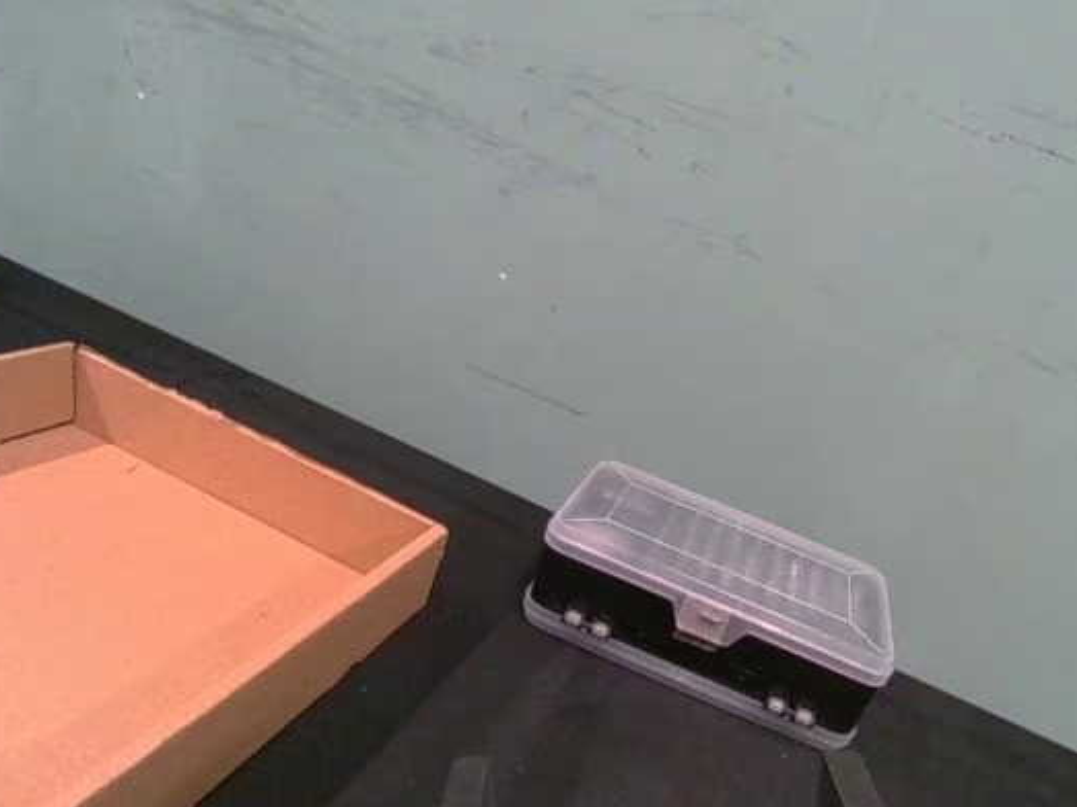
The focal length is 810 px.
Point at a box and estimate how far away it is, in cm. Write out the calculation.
Pixel: (746, 616)
Edge pixels: (546, 532), (889, 675)
Size in pixels = √((889 − 546)² + (675 − 532)²) = 372 px
Physical size ≈ 15.1 cm
Depth = focal length × physical size / size in pixels = 810 × 15.1 / 372 = 32.9 cm
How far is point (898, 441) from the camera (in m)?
0.633
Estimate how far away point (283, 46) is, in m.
0.699
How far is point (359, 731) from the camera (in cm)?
27.4
